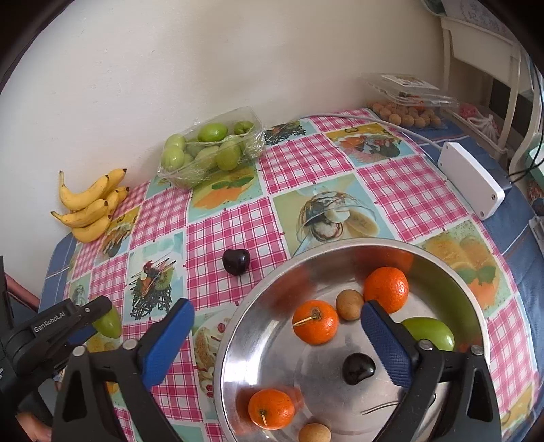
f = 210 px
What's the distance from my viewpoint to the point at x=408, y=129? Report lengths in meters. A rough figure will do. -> The camera is 0.30 meters from the point at x=408, y=129.
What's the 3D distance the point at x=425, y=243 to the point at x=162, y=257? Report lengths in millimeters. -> roughly 329 millimeters
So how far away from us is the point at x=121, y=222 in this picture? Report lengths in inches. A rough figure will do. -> Its depth is about 14 inches.
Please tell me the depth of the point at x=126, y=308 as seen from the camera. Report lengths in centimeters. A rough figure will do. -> Looks like 23 centimeters.
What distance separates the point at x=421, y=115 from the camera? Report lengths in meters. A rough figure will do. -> Around 0.29 meters.
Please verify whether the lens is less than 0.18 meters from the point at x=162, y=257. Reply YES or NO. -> NO
